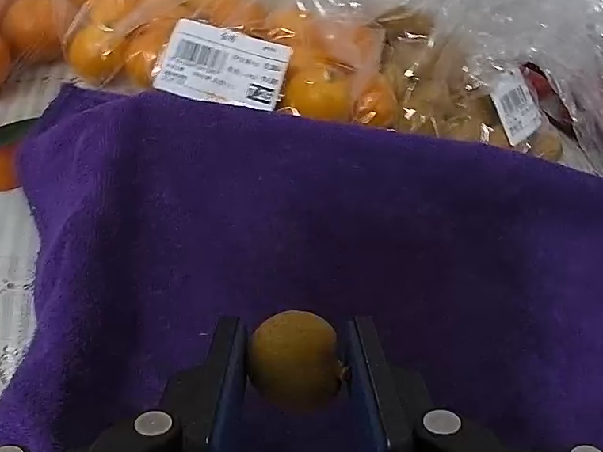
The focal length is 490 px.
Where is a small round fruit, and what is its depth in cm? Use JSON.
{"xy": [293, 360], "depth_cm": 10.8}
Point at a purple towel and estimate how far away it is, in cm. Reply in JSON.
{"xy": [383, 228], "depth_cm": 19.7}
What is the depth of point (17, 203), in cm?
17.2
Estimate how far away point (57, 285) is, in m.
0.123
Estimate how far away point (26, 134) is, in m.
0.189
